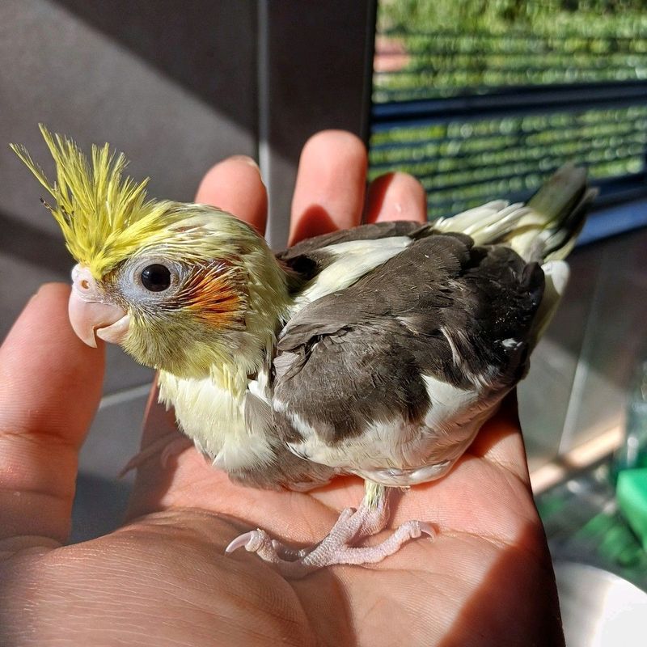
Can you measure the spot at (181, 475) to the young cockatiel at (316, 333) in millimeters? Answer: ~56 millimeters
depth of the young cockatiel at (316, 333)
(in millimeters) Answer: ~183 millimeters
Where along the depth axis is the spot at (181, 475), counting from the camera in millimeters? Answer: ~211 millimeters
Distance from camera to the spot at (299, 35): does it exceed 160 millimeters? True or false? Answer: True
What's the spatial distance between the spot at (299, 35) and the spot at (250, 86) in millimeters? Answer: ~19 millimeters
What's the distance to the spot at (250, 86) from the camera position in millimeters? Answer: ~236 millimeters
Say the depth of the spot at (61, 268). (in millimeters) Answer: ~234 millimeters
